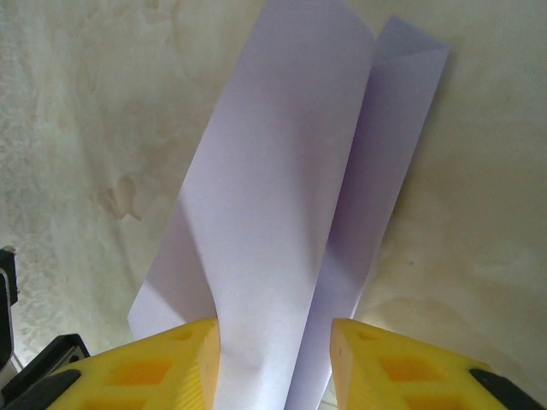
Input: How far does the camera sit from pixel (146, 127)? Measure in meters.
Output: Approximately 0.178 meters.
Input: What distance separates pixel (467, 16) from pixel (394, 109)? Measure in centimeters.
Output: Estimated: 2.5 centimeters.
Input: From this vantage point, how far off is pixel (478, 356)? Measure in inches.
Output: Estimated at 3.3 inches.
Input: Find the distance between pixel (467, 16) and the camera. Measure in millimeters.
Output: 76 millimeters from the camera.
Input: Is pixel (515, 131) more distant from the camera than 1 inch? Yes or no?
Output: Yes.
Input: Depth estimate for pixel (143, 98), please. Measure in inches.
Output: Looks like 6.9 inches.
